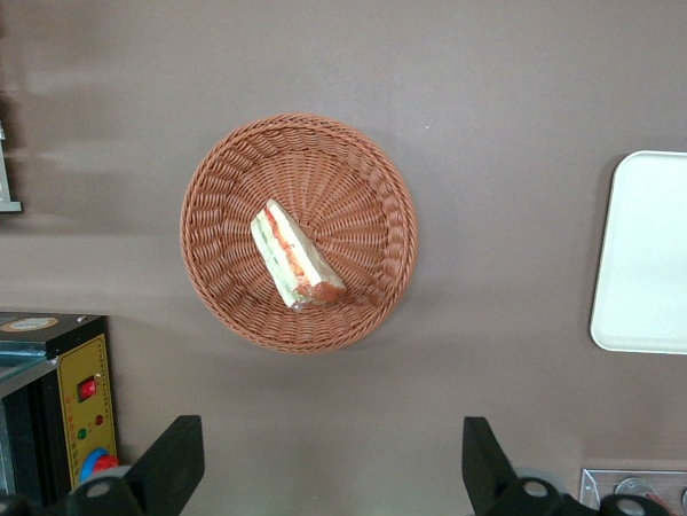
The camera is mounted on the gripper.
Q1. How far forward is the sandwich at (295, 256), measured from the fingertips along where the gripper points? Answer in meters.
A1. approximately 0.35 m

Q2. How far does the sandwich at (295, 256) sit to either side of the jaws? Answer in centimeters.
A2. 7 cm left

